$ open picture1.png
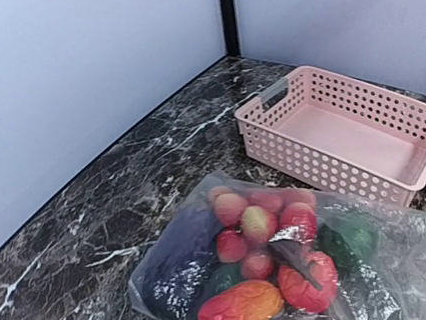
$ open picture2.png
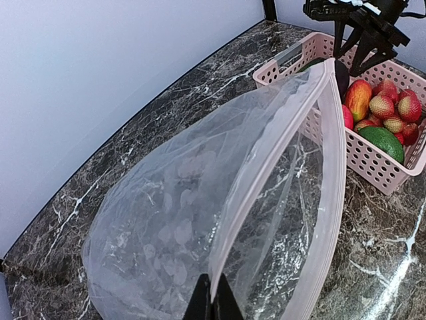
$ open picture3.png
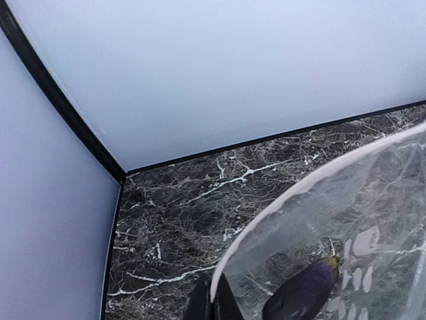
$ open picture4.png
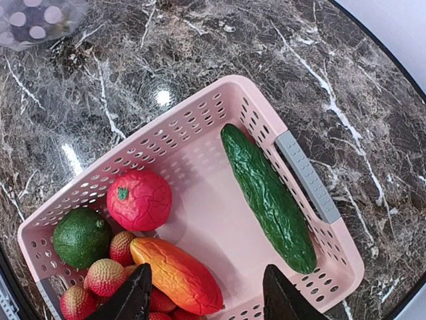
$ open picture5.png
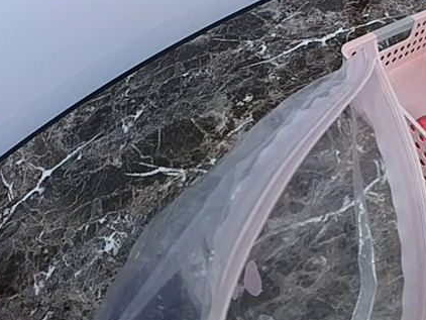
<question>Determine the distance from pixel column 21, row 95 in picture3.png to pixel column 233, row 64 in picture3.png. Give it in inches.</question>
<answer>around 19.0 inches</answer>
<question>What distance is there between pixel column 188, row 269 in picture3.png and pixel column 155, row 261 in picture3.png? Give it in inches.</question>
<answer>around 3.2 inches</answer>
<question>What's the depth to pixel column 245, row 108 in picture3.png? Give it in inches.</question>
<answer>around 21.4 inches</answer>
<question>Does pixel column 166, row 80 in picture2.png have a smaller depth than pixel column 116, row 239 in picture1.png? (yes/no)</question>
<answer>no</answer>
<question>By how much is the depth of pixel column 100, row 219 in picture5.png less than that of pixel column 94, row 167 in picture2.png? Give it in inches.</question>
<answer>2.6 inches</answer>
